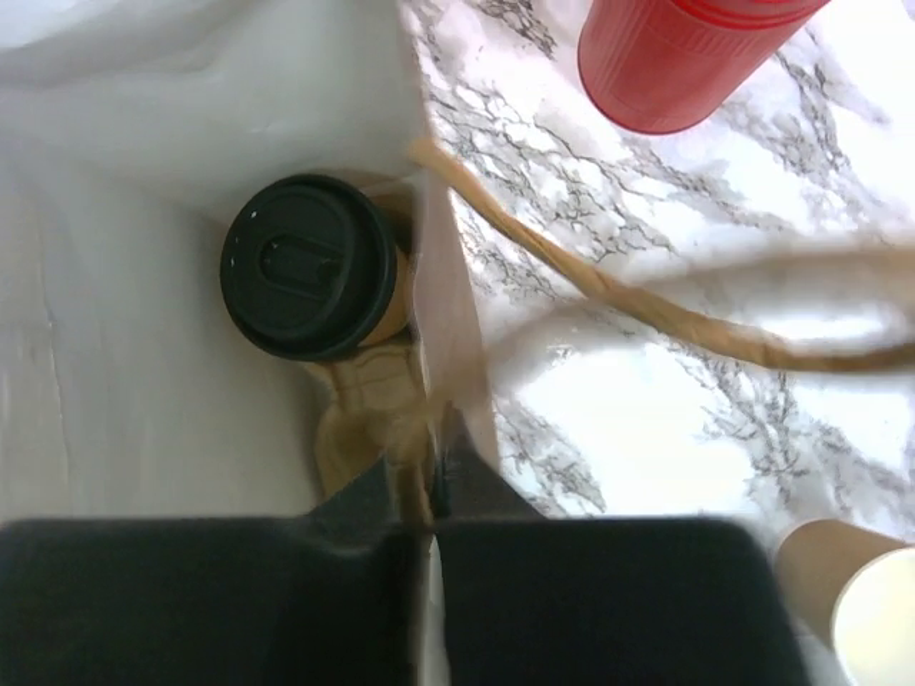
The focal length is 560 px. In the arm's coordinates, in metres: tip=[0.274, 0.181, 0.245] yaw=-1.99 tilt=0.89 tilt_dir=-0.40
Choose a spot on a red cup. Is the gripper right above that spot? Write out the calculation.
Red cup: at (659, 60)
Where the gripper would land: (462, 380)
Gap right in the picture ~ 0.108 m
Gap up in the picture ~ 0.170 m
Picture right, in the arm's axes = (cos(yaw), sin(yaw)) = (cos(-1.99), sin(-1.99)) = (-0.407, -0.913)
Picture up, in the arm's axes = (-sin(yaw), cos(yaw)) = (0.913, -0.407)
Move = gap right * picture right + gap up * picture up = 0.108 * (-0.407, -0.913) + 0.170 * (0.913, -0.407) = (0.111, -0.168) m
Target = tip + move = (0.274, 0.181) + (0.111, -0.168) = (0.385, 0.013) m
Length of the move = sqrt(0.111**2 + (-0.168)**2) = 0.201 m
Lined up (within 0.02 m)? 0.201 >= 0.02, so no
